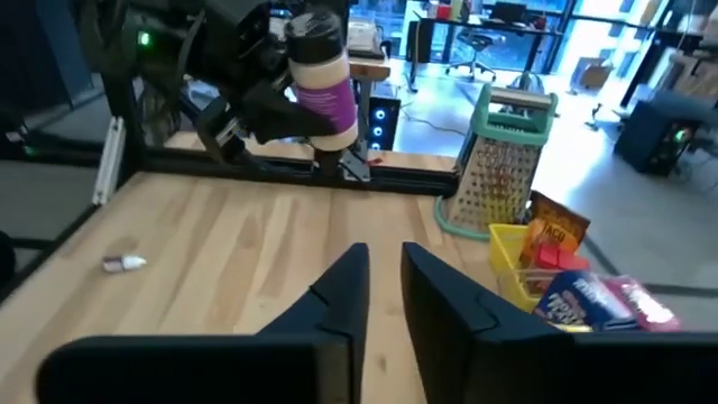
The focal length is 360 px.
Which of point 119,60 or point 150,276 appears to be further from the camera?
point 150,276

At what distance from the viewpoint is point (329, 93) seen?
12.03 inches

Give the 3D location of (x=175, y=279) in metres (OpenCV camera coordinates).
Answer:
(-0.242, 0.107, 0.487)

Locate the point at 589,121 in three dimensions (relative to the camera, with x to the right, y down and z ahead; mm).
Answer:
(2463, -827, 3843)

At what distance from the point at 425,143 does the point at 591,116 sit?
2.19 meters

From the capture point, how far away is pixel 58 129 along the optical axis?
99.69 inches

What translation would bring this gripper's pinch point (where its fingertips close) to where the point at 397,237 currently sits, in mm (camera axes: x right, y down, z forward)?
(57, 44, 505)

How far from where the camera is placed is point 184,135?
0.83m

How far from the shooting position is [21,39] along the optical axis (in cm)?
245.1

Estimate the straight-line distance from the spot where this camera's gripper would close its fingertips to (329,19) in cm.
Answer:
23.8

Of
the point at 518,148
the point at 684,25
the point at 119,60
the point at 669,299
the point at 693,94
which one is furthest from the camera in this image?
the point at 684,25

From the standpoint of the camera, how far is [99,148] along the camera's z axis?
2.275ft

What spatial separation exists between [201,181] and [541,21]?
167.62 inches

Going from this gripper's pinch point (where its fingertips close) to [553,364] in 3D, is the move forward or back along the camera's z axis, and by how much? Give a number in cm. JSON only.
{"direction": "back", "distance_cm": 7.1}

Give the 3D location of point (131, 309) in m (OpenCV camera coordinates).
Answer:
(-0.273, 0.133, 0.440)

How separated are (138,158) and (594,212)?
2.65 metres

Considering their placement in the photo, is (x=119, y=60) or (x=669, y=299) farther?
(x=669, y=299)

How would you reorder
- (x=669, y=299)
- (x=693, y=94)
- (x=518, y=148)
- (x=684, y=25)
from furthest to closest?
1. (x=684, y=25)
2. (x=693, y=94)
3. (x=669, y=299)
4. (x=518, y=148)

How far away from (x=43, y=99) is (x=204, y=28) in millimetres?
3249

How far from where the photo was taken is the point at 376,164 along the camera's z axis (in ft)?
2.59

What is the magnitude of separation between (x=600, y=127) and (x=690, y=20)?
1.07m

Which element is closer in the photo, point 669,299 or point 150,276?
point 150,276

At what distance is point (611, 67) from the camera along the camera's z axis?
3.97 metres

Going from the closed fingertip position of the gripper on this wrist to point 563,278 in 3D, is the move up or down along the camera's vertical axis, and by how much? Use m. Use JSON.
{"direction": "down", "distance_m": 0.064}

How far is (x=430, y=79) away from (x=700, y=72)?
2.43 metres

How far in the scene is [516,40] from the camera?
3944 millimetres

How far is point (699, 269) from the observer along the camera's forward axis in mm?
2006
